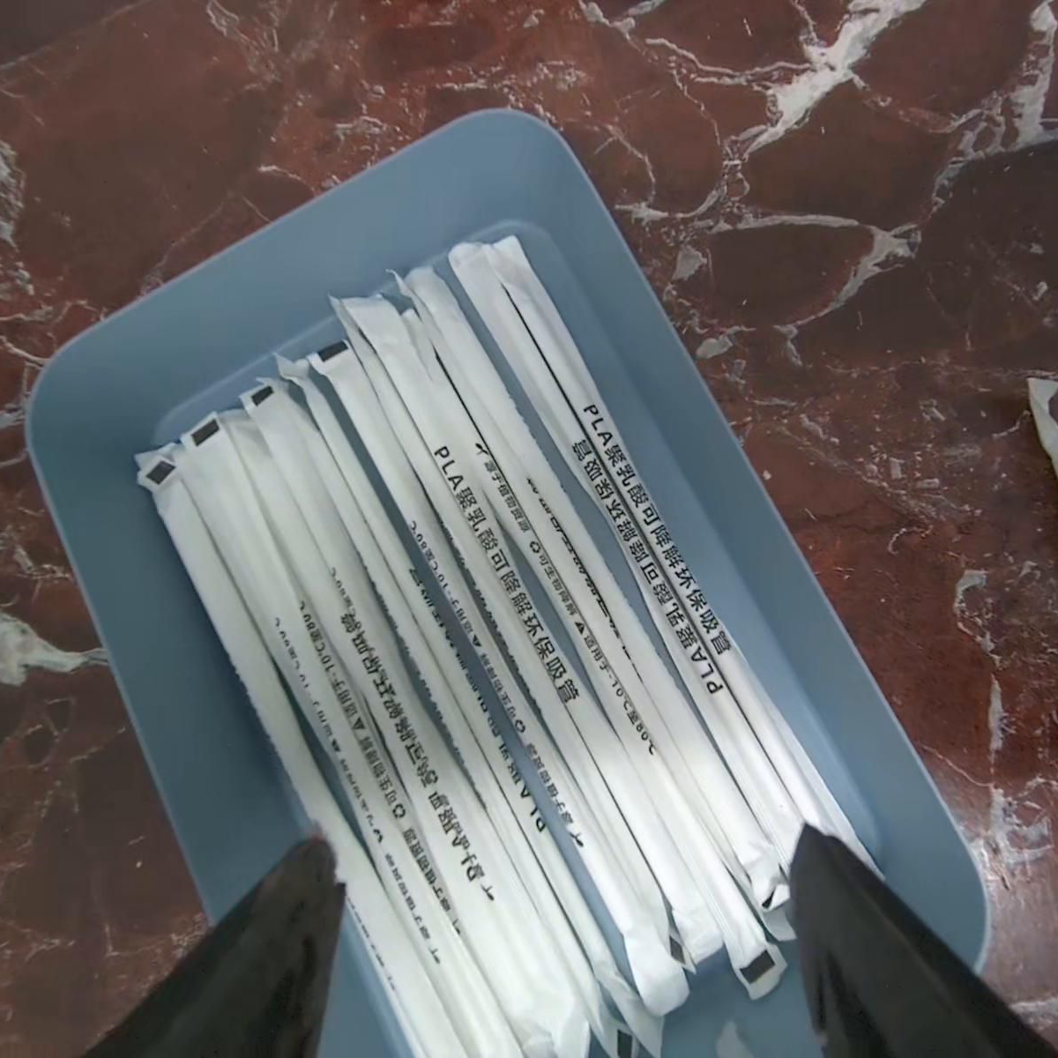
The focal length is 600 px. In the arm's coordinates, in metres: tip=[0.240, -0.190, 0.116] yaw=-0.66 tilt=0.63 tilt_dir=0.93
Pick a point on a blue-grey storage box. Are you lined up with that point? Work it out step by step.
Blue-grey storage box: pixel (492, 178)
Spot straight below the gripper: (568, 745)
Gap right in the image: about -0.026 m
Gap up in the image: about 0.177 m
Image right, in the arm's axes = (cos(yaw), sin(yaw)) = (cos(-0.66), sin(-0.66)) = (0.790, -0.613)
Image up, in the arm's axes = (-sin(yaw), cos(yaw)) = (0.613, 0.790)
Move = gap right * image right + gap up * image up = -0.026 * (0.790, -0.613) + 0.177 * (0.613, 0.790) = (0.088, 0.156) m
Goal = tip + move = (0.240, -0.190) + (0.088, 0.156) = (0.328, -0.034) m
Distance to move = sqrt(0.088^2 + 0.156^2) = 0.179 m
Lined up (within 0.02 m)? 0.179 >= 0.02, so no
